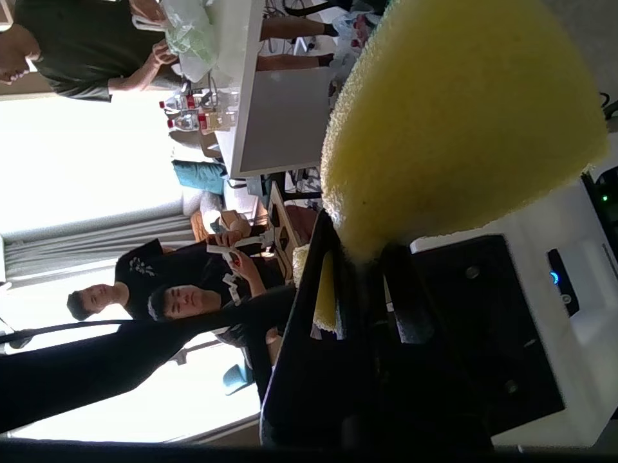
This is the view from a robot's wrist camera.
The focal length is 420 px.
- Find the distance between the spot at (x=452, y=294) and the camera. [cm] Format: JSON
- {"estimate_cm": 21.3}
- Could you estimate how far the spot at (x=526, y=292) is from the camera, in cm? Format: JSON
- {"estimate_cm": 20.7}
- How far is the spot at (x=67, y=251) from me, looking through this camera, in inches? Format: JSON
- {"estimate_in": 144.5}
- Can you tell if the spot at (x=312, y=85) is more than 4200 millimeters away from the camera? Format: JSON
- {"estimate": false}
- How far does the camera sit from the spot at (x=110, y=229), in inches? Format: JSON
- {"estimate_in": 153.8}
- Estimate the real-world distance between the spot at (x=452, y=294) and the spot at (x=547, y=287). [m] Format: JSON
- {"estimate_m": 0.062}
